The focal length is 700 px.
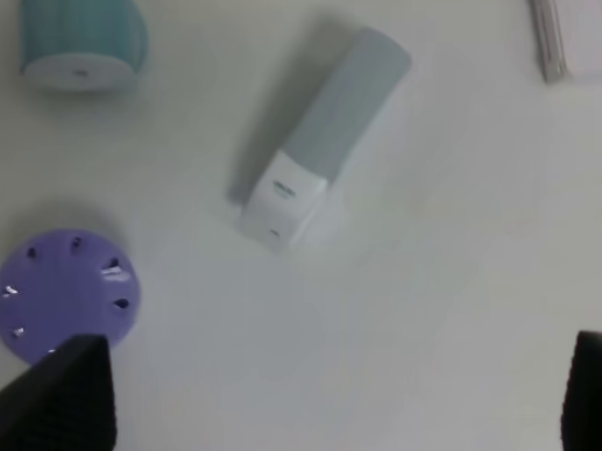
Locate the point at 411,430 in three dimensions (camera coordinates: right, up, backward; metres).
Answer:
(0.070, -0.129, -0.444)

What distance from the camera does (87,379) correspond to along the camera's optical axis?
118mm

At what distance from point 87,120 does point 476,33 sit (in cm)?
26.8

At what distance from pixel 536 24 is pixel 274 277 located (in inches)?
9.97

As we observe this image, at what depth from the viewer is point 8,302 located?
1.332 feet

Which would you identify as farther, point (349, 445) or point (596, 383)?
point (349, 445)

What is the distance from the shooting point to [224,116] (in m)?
0.461

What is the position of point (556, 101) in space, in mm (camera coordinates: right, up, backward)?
(176, 86, -481)

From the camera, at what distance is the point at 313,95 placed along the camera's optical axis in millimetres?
467

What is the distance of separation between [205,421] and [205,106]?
0.200 meters

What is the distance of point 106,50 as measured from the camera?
14.75 inches

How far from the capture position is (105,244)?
417 mm

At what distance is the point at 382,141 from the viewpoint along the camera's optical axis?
0.468 m

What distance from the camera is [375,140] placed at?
467 millimetres

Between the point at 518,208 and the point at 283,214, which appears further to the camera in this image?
the point at 518,208

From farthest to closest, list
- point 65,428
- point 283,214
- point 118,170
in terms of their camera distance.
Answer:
point 118,170 → point 283,214 → point 65,428

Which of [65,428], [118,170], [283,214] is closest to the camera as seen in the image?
[65,428]

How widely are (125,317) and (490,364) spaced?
0.759 feet

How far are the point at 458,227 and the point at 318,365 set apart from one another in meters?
0.129

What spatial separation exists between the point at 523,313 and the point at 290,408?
0.537ft

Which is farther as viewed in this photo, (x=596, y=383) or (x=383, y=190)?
(x=383, y=190)

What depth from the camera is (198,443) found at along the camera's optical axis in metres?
0.431

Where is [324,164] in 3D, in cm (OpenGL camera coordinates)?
(1.3, 3.4, -38.6)
